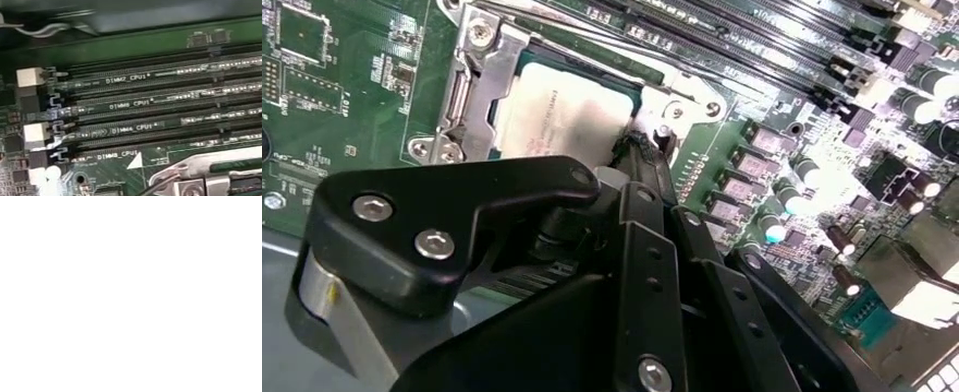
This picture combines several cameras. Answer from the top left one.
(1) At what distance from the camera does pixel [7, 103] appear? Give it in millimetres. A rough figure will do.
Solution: 174 millimeters.
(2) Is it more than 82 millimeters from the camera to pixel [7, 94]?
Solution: Yep.
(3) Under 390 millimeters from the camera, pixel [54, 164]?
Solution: Yep.
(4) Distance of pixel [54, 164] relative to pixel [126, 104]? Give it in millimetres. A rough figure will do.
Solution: 37 millimeters.
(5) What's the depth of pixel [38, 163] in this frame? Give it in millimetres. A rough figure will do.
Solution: 156 millimeters.
